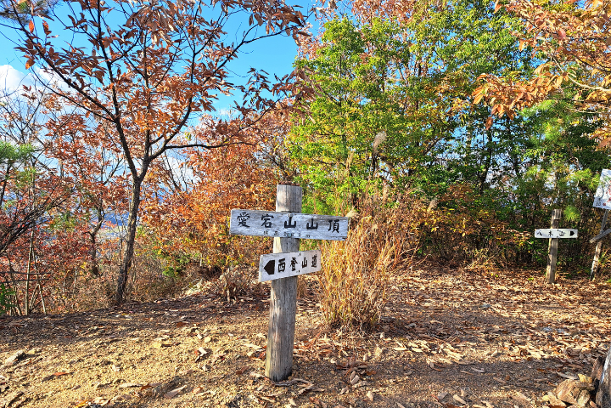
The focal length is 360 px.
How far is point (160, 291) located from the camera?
669 centimetres

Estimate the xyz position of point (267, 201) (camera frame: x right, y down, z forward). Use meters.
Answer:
(-0.60, -0.05, 5.70)

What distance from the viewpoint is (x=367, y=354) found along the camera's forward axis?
2.89 metres

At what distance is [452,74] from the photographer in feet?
25.9

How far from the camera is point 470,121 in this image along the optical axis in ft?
27.6

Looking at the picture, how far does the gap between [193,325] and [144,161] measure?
1937mm

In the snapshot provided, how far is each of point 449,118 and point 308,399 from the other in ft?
25.9

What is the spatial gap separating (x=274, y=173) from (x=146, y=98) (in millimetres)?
3884

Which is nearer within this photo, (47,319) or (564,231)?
(47,319)

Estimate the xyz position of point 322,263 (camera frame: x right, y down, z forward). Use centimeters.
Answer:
(16, 53, 321)

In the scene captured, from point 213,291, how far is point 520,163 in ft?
25.1

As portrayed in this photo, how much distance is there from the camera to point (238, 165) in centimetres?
556

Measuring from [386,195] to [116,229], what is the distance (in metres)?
6.51

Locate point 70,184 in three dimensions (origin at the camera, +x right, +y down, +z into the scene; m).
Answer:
(-4.00, -0.33, 6.14)

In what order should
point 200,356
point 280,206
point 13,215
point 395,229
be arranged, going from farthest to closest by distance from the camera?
point 13,215
point 395,229
point 200,356
point 280,206

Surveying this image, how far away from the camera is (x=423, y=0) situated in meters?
8.64

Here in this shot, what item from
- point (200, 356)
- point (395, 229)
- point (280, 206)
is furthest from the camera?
point (395, 229)

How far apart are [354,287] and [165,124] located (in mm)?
2659

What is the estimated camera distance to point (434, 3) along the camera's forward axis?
28.1 feet

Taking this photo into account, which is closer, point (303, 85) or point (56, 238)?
point (303, 85)

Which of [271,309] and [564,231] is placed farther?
[564,231]

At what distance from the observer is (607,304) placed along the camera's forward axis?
516cm

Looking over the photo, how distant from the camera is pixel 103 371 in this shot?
8.67 feet
